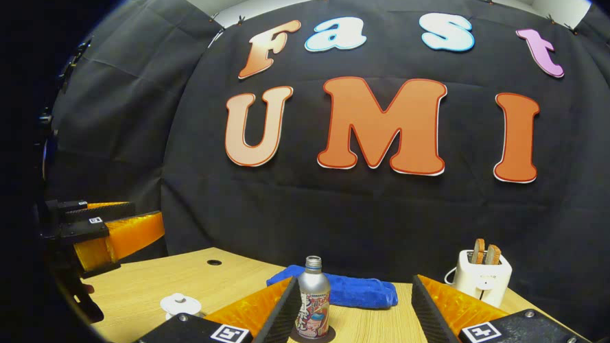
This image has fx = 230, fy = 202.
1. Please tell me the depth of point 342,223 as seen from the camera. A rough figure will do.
Point 342,223 sits about 0.54 m away.
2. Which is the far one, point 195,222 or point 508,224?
Probably point 195,222.
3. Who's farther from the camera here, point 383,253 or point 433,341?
That would be point 383,253.
